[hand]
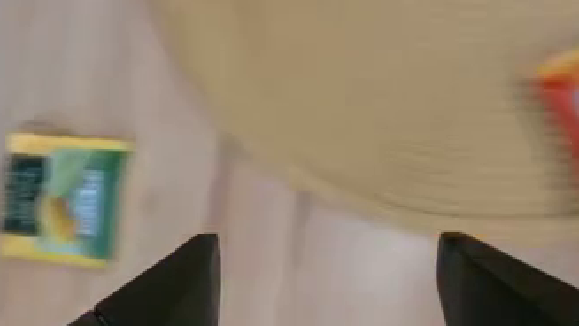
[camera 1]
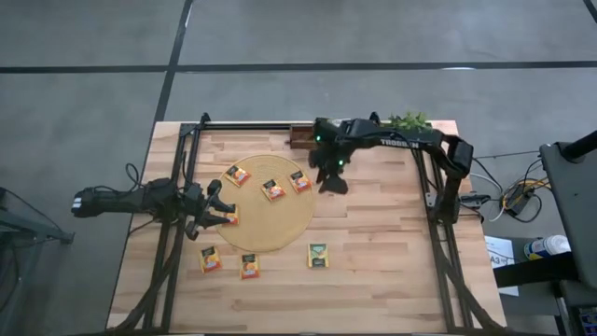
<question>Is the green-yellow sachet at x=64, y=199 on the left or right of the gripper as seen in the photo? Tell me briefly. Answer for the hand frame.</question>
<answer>Left, as far as I can tell.</answer>
